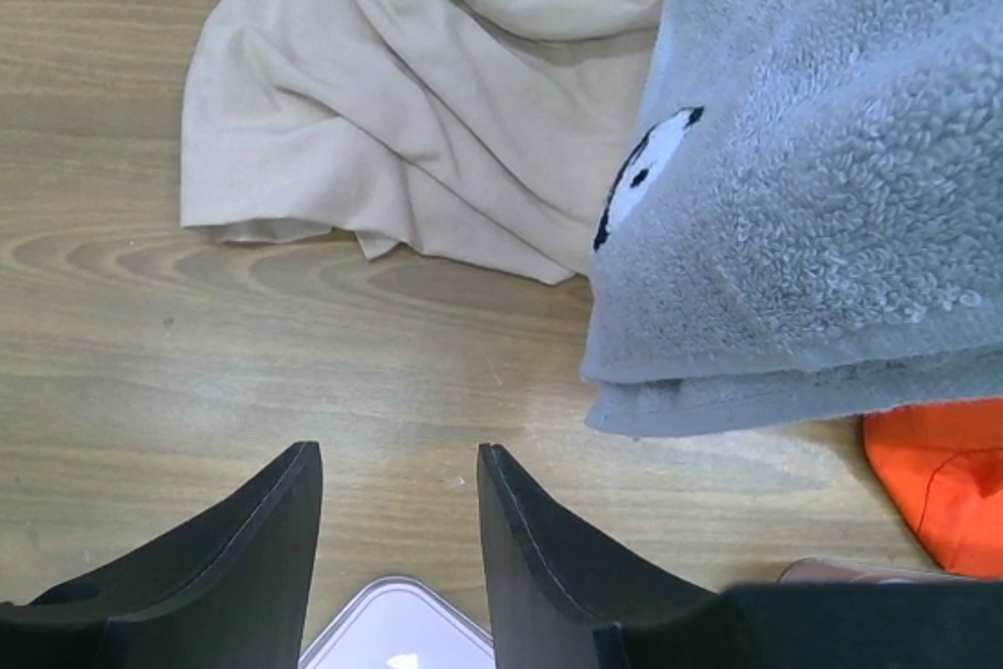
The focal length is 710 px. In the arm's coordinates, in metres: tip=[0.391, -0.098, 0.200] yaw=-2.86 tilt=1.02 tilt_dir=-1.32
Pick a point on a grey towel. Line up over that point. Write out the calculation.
Grey towel: at (822, 200)
Going straight down, the gripper lands at: (394, 470)
Gap right in the picture ≈ 0.055 m
Gap up in the picture ≈ 0.032 m
Picture right, in the arm's axes = (cos(yaw), sin(yaw)) = (cos(-2.86), sin(-2.86)) = (-0.961, -0.278)
Picture up, in the arm's axes = (-sin(yaw), cos(yaw)) = (0.278, -0.961)
Move = gap right × picture right + gap up × picture up = 0.055 × (-0.961, -0.278) + 0.032 × (0.278, -0.961) = (-0.044, -0.046) m
Target = tip + move = (0.391, -0.098) + (-0.044, -0.046) = (0.347, -0.144) m
Length of the move = √((-0.044)² + (-0.046)²) = 0.064 m
Already lined up (within 0.02 m)? 0.064 ≥ 0.02, so no
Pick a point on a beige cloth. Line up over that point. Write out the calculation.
Beige cloth: at (423, 89)
Going straight down, the gripper lands at: (394, 470)
Gap right in the picture ≈ 0.013 m
Gap up in the picture ≈ 0.173 m
Picture right, in the arm's axes = (cos(yaw), sin(yaw)) = (cos(-2.86), sin(-2.86)) = (-0.961, -0.278)
Picture up, in the arm's axes = (-sin(yaw), cos(yaw)) = (0.278, -0.961)
Move = gap right × picture right + gap up × picture up = 0.013 × (-0.961, -0.278) + 0.173 × (0.278, -0.961) = (0.036, -0.170) m
Target = tip + move = (0.391, -0.098) + (0.036, -0.170) = (0.427, -0.268) m
Length of the move = √(0.036² + (-0.170)²) = 0.174 m
Already lined up (within 0.02 m)? 0.174 ≥ 0.02, so no
